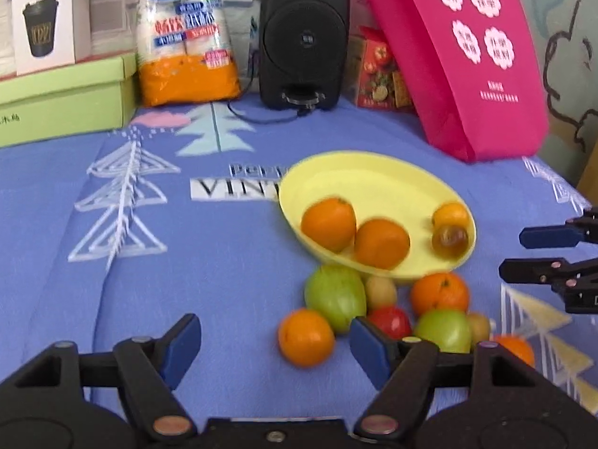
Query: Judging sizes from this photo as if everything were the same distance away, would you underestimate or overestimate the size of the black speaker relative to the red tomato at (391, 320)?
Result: underestimate
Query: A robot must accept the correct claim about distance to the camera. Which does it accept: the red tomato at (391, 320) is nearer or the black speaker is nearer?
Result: the red tomato is nearer
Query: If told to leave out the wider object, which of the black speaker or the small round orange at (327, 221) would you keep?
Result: the small round orange
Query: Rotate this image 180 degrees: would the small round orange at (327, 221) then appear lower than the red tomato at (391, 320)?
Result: yes
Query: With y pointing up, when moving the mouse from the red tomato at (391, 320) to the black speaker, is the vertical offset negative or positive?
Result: positive
